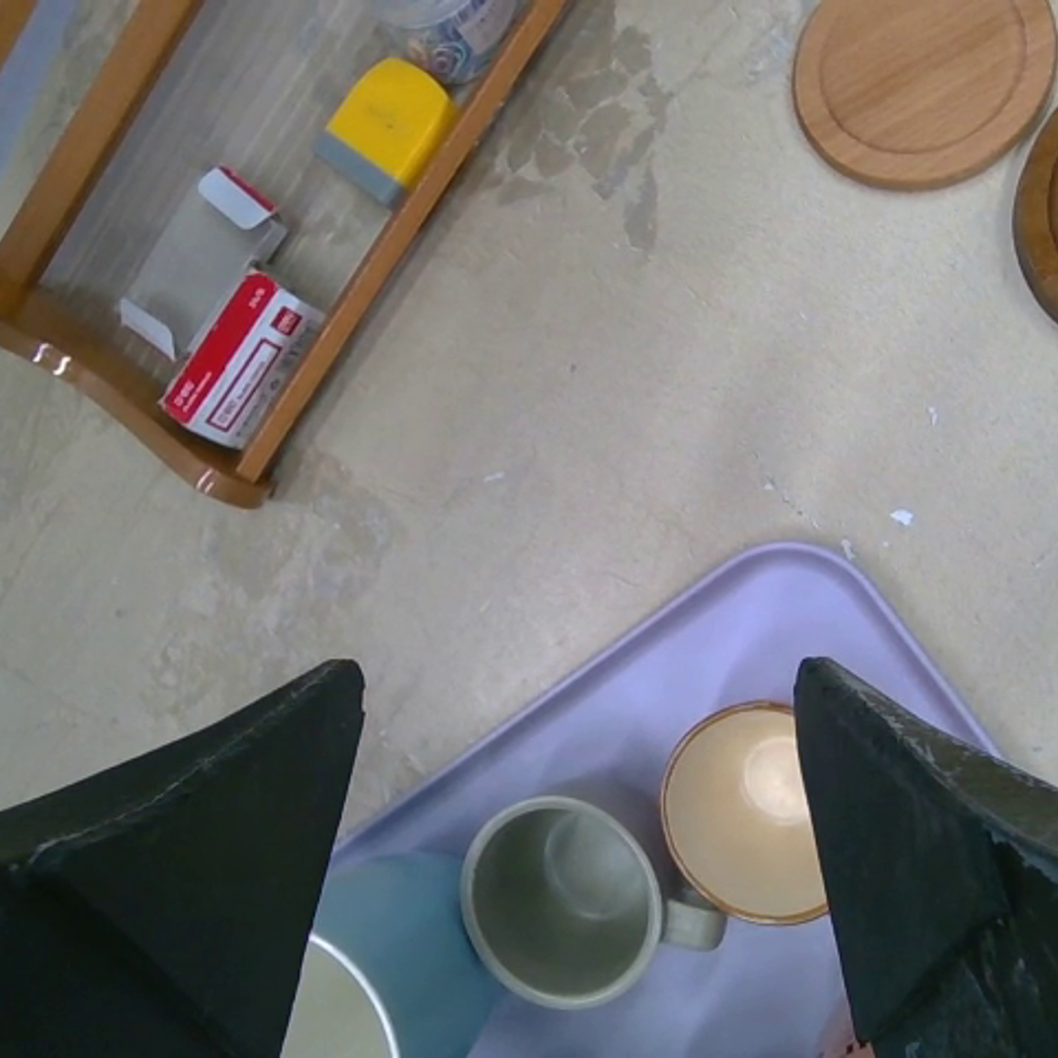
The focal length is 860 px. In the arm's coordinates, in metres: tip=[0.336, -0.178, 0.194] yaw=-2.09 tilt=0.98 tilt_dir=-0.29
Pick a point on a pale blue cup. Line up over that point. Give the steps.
Pale blue cup: at (404, 959)
Spot straight below the gripper: (747, 654)
Gap right in the image ≈ -0.087 m
Gap up in the image ≈ -0.087 m
Image right, in the arm's axes = (cos(yaw), sin(yaw)) = (cos(-2.09), sin(-2.09)) = (-0.496, -0.868)
Image up, in the arm's axes = (-sin(yaw), cos(yaw)) = (0.868, -0.496)
Move = gap right * image right + gap up * image up = -0.087 * (-0.496, -0.868) + (-0.087) * (0.868, -0.496) = (-0.032, 0.119) m
Goal = tip + move = (0.336, -0.178) + (-0.032, 0.119) = (0.304, -0.059) m
Length of the move = sqrt((-0.032)^2 + 0.119^2) = 0.123 m
Lined up to begin with (within 0.02 m)? 0.123 >= 0.02, so no
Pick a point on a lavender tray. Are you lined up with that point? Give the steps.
Lavender tray: at (790, 640)
Spot straight below the gripper: (747, 654)
Gap right in the image ≈ 0.015 m
Gap up in the image ≈ 0.005 m
Image right, in the arm's axes = (cos(yaw), sin(yaw)) = (cos(-2.09), sin(-2.09)) = (-0.496, -0.868)
Image up, in the arm's axes = (-sin(yaw), cos(yaw)) = (0.868, -0.496)
Move = gap right * image right + gap up * image up = 0.015 * (-0.496, -0.868) + 0.005 * (0.868, -0.496) = (-0.003, -0.015) m
Goal = tip + move = (0.336, -0.178) + (-0.003, -0.015) = (0.333, -0.193) m
Length of the move = sqrt((-0.003)^2 + (-0.015)^2) = 0.015 m
Lined up (within 0.02 m)? 0.015 < 0.02, so yes
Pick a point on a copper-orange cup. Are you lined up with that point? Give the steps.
Copper-orange cup: at (746, 810)
Spot straight below the gripper: (747, 654)
Gap right in the image ≈ 0.002 m
Gap up in the image ≈ -0.050 m
Image right, in the arm's axes = (cos(yaw), sin(yaw)) = (cos(-2.09), sin(-2.09)) = (-0.496, -0.868)
Image up, in the arm's axes = (-sin(yaw), cos(yaw)) = (0.868, -0.496)
Move = gap right * image right + gap up * image up = 0.002 * (-0.496, -0.868) + (-0.050) * (0.868, -0.496) = (-0.044, 0.023) m
Goal = tip + move = (0.336, -0.178) + (-0.044, 0.023) = (0.292, -0.155) m
Length of the move = sqrt((-0.044)^2 + 0.023^2) = 0.050 m
Lined up (within 0.02 m)? 0.050 >= 0.02, so no
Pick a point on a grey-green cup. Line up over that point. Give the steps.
Grey-green cup: at (563, 900)
Spot straight below the gripper: (747, 654)
Gap right in the image ≈ -0.068 m
Gap up in the image ≈ -0.089 m
Image right, in the arm's axes = (cos(yaw), sin(yaw)) = (cos(-2.09), sin(-2.09)) = (-0.496, -0.868)
Image up, in the arm's axes = (-sin(yaw), cos(yaw)) = (0.868, -0.496)
Move = gap right * image right + gap up * image up = -0.068 * (-0.496, -0.868) + (-0.089) * (0.868, -0.496) = (-0.044, 0.103) m
Goal = tip + move = (0.336, -0.178) + (-0.044, 0.103) = (0.292, -0.075) m
Length of the move = sqrt((-0.044)^2 + 0.103^2) = 0.112 m
Lined up to begin with (within 0.02 m)? 0.112 >= 0.02, so no
